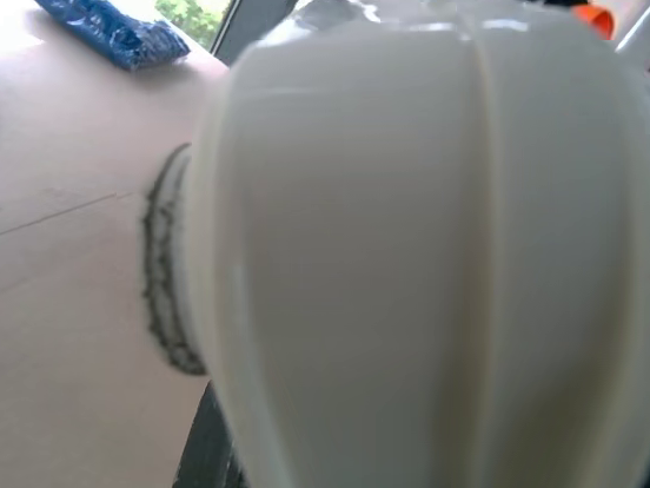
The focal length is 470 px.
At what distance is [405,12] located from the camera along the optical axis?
7.0cm

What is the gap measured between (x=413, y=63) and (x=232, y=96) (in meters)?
0.03

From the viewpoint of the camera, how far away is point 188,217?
59 mm

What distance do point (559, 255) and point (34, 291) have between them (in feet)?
0.96

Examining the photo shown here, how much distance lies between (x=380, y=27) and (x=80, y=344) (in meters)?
0.26

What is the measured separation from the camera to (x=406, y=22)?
0.216 feet

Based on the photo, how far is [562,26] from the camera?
0.187 feet

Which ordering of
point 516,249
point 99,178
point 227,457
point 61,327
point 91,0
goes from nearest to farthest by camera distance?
point 516,249 < point 227,457 < point 61,327 < point 99,178 < point 91,0

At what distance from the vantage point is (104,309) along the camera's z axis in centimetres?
28.7

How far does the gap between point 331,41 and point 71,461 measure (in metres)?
0.23

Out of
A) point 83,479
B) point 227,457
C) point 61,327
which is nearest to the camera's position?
point 227,457

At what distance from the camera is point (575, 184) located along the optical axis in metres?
0.05

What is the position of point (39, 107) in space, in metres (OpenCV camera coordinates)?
(-0.244, -0.117, 0.404)

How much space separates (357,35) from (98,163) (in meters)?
0.38

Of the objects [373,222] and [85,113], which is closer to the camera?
[373,222]

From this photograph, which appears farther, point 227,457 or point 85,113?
point 85,113

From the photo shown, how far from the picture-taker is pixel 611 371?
51 millimetres

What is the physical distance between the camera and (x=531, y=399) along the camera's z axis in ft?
0.17

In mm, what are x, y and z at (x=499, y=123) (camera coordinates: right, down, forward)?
(20, -14, 51)

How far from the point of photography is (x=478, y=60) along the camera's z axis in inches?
2.20

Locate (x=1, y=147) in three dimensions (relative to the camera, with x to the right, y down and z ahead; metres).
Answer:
(-0.234, -0.070, 0.343)

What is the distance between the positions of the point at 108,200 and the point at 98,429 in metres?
0.19

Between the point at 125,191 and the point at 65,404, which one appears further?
the point at 125,191
